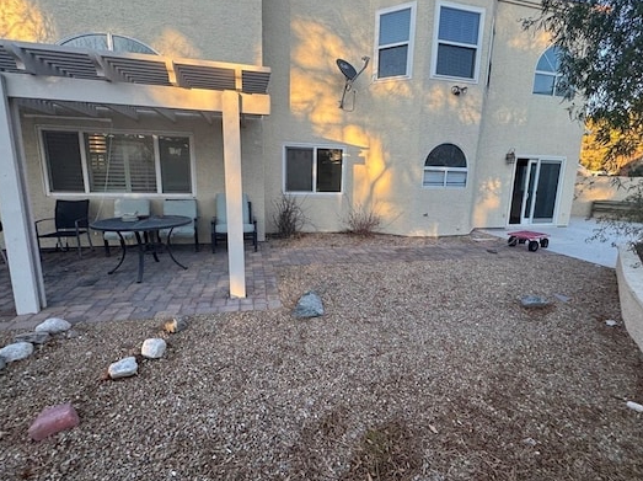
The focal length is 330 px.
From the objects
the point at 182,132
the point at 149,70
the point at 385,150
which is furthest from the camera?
the point at 385,150

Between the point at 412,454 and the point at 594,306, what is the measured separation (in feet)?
12.1

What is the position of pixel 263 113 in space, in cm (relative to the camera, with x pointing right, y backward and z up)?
(-73, -418, 164)

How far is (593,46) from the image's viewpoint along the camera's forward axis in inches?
159

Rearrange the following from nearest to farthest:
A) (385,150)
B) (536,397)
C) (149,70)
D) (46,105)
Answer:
(536,397), (149,70), (46,105), (385,150)

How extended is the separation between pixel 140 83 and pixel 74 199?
13.1ft

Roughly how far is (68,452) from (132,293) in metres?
2.60

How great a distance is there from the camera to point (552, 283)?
4.97 metres

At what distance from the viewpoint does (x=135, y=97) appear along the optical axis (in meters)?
3.59

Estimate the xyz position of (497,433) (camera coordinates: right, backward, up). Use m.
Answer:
(1.19, -2.19, -1.29)

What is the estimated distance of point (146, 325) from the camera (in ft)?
11.6

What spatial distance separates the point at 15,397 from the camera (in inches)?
97.3

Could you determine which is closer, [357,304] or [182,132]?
[357,304]

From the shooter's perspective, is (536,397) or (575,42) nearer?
(536,397)

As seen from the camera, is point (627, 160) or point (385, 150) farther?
point (385, 150)

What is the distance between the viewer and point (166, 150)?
6.73m

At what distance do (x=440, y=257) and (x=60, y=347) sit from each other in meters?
5.84

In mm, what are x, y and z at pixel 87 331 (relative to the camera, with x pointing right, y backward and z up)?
(-2362, -3414, -916)

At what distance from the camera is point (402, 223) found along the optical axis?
8173mm

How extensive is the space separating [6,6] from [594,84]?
9.22 meters

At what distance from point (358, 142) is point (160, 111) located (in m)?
4.61

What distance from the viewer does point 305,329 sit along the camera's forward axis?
357 cm

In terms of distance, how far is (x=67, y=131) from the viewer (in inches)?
247
